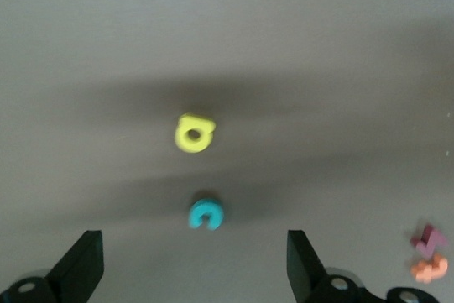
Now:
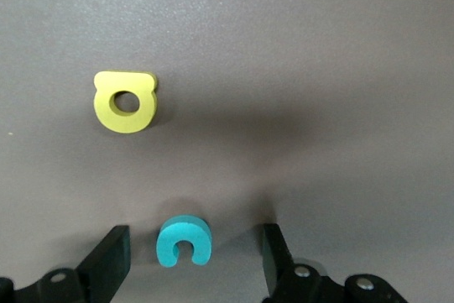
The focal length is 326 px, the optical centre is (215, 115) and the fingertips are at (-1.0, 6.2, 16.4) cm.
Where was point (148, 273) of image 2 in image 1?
[179, 230]
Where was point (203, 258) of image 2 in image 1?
[214, 226]
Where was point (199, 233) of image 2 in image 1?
[216, 212]
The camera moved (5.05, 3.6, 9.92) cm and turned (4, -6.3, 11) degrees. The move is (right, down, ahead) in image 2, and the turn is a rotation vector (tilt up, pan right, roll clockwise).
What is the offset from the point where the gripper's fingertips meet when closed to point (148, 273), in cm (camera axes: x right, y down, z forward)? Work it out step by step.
In image 1: (179, 230)
Lens distortion: small
Without the rotation = (179, 230) rotated by (-4, 6.3, -11) degrees = (240, 257)
Shift in x = 240 - 148 = 92 px
Pixels from centre = 240 - 215 = 25 px
Depth = (focal length * move right - pixels from centre * move ahead) / shift = (326 * 5.05 - 25 * 9.92) / 92 = (1646.3 - 248) / 92 = 1398.3 / 92 = 15.2 cm
Right of the camera = (x - centre x) * depth / focal length = (148 - 215) * 15.2 / 326 = -3.1 cm
Down from the camera = (y - centre y) * depth / focal length = (273 - 115) * 15.2 / 326 = 7.4 cm
Offset = (right, down, depth) - fingertips = (-3.1, 7.4, 15.2) - (-1.0, 6.2, 16.4) = (-2.1, 1.2, -1.2) cm
If I closed now, would that point be between the fingertips? maybe
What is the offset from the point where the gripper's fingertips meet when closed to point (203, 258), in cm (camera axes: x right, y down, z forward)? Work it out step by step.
In image 1: (214, 226)
Lens distortion: small
Without the rotation = (214, 226) rotated by (-4, 6.3, -11) degrees = (275, 248)
Shift in x = 275 - 203 = 72 px
Pixels from centre = 275 - 215 = 60 px
Depth = (focal length * move right - pixels from centre * move ahead) / shift = (326 * 5.05 - 60 * 9.92) / 72 = (1646.3 - 595.2) / 72 = 1051.1 / 72 = 14.6 cm
Right of the camera = (x - centre x) * depth / focal length = (203 - 215) * 14.6 / 326 = -0.5 cm
Down from the camera = (y - centre y) * depth / focal length = (258 - 115) * 14.6 / 326 = 6.4 cm
Offset = (right, down, depth) - fingertips = (-0.5, 6.4, 14.6) - (-1.0, 6.2, 16.4) = (0.5, 0.2, -1.8) cm
If I closed now, would that point be between the fingertips? yes
